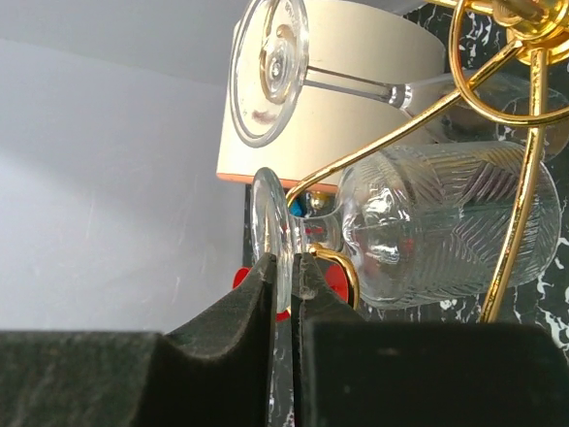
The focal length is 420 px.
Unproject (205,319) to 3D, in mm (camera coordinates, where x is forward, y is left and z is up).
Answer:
(86, 16, -22)

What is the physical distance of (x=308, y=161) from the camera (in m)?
0.370

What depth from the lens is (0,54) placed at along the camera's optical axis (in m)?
0.787

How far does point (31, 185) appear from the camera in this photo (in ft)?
2.666

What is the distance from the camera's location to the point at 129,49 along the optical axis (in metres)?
0.827

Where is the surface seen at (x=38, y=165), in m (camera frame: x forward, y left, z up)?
(0.818, 0.467, 0.091)

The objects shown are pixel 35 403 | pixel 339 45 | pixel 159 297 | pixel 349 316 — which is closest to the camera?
pixel 35 403

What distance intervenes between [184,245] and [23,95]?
16.59 inches

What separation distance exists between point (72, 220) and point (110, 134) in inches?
7.50

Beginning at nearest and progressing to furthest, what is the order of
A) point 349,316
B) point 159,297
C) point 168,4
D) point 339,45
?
point 349,316, point 339,45, point 168,4, point 159,297

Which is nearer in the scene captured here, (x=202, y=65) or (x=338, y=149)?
(x=338, y=149)

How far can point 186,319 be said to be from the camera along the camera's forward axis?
0.959 m

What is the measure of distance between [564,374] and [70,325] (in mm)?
950

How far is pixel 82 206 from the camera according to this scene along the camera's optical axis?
33.72 inches

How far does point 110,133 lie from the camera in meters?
0.881

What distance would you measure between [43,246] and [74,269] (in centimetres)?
7.1

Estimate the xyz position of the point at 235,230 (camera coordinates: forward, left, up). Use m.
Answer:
(1.014, 0.117, -0.041)

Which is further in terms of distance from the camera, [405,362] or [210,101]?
[210,101]

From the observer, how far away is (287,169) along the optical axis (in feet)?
1.231

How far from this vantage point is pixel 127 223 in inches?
35.31

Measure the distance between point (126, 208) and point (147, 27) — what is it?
36.2cm

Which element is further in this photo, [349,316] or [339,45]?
[339,45]

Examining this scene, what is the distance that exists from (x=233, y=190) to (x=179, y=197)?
0.128 meters
